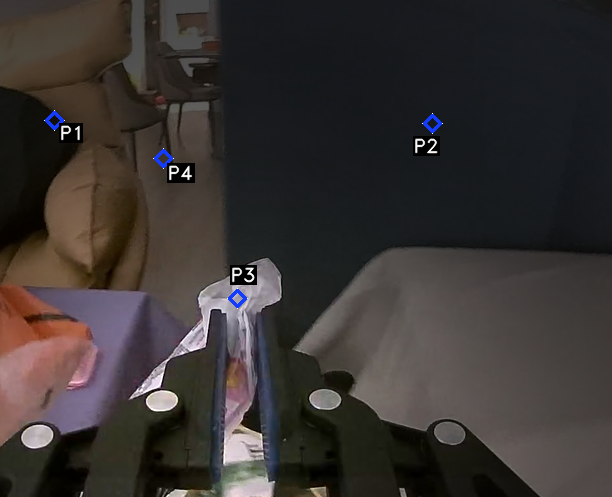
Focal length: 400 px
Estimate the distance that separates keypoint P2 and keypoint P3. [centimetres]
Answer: 29.6
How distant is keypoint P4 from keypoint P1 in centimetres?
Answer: 233.2
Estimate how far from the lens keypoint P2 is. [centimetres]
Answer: 35.4
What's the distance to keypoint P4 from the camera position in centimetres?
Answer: 296.8
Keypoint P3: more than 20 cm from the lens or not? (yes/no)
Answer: No.
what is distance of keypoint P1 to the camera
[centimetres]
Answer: 74.2
